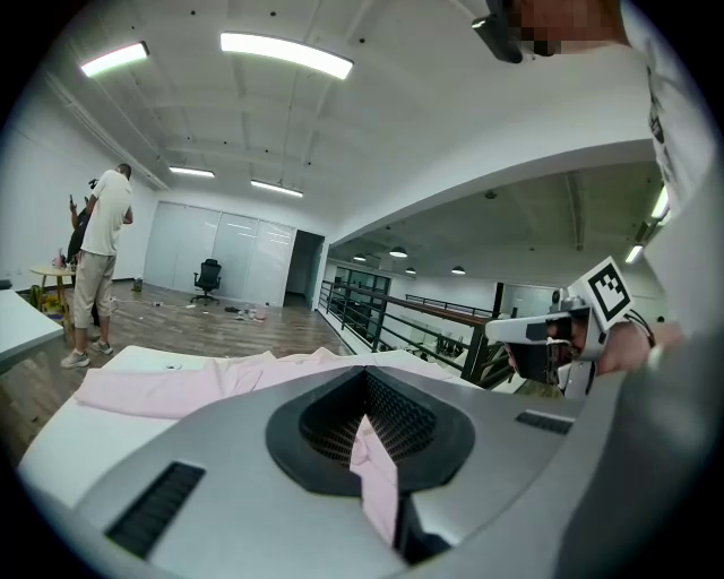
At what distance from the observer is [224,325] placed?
2246 mm

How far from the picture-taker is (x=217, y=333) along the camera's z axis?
6.261 ft

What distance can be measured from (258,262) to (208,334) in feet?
9.961

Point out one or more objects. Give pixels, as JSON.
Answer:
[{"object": "person", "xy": [101, 259]}]

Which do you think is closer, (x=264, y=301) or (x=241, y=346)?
(x=241, y=346)

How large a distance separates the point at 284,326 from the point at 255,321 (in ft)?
1.911

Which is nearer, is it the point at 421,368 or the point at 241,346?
the point at 421,368

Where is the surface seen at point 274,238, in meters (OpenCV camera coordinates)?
(-2.564, -1.370, 4.545)

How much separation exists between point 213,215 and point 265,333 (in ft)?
12.685

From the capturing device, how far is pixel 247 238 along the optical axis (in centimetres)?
417.1

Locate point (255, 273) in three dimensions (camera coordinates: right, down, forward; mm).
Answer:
(-3032, -340, 4348)

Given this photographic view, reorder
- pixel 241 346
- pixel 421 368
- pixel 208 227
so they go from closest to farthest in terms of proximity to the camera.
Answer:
pixel 421 368 → pixel 241 346 → pixel 208 227

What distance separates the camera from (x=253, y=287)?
4.347 meters

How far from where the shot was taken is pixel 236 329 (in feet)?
7.505

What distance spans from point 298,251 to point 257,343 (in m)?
3.564

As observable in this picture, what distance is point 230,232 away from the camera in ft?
12.874

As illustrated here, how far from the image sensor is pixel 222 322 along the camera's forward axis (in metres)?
2.279

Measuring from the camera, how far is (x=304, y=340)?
277.6cm
